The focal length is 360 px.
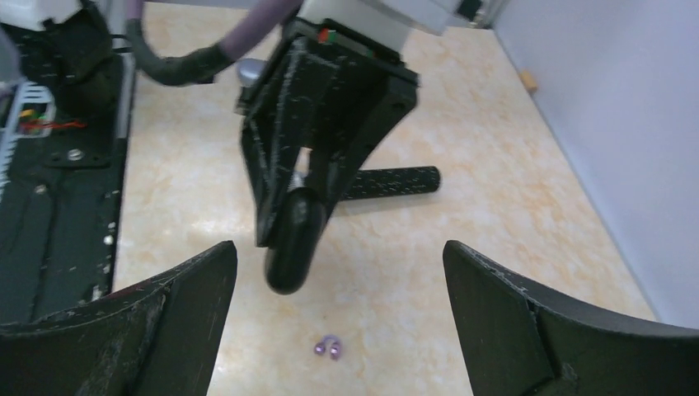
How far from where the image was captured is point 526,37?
0.752m

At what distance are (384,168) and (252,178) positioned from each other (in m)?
0.330

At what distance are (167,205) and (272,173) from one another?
0.291 m

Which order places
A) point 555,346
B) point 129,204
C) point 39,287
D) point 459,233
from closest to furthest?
point 555,346 → point 39,287 → point 129,204 → point 459,233

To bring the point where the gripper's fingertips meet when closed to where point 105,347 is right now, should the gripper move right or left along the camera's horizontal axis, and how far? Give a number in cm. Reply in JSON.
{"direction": "left", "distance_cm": 4.2}

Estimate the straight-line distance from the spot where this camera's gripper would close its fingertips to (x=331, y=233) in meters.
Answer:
0.319

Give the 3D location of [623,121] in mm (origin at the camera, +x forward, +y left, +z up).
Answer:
(574, -446, 128)

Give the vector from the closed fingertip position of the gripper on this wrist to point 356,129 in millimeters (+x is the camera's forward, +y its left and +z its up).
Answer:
(59, -8, 62)

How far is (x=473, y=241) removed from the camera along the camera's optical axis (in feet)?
1.672

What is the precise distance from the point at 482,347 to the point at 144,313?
93 mm

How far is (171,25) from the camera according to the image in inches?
23.14

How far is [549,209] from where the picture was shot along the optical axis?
1.879 feet

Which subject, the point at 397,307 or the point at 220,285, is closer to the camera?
the point at 220,285

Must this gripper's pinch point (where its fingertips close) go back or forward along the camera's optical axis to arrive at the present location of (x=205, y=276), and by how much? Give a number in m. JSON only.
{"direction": "back", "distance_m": 0.035}

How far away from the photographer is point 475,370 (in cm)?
11.3

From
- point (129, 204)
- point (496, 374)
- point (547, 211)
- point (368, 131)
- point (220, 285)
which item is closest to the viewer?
point (496, 374)

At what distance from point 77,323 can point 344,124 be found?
0.581ft

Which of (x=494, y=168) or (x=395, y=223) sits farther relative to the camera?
(x=494, y=168)

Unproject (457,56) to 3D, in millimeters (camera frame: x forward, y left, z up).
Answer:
(723, -219, 293)

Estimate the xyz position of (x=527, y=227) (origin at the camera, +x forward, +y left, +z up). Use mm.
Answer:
(544, -273, -41)

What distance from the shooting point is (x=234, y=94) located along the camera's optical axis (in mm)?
546

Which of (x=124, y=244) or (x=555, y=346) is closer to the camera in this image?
(x=555, y=346)

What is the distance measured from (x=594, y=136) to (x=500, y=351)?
2.211 feet

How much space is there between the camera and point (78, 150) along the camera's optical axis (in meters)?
0.433

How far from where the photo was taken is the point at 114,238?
0.404 m

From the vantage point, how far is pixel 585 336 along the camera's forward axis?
0.062 m

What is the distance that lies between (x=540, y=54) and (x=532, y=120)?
0.160 m
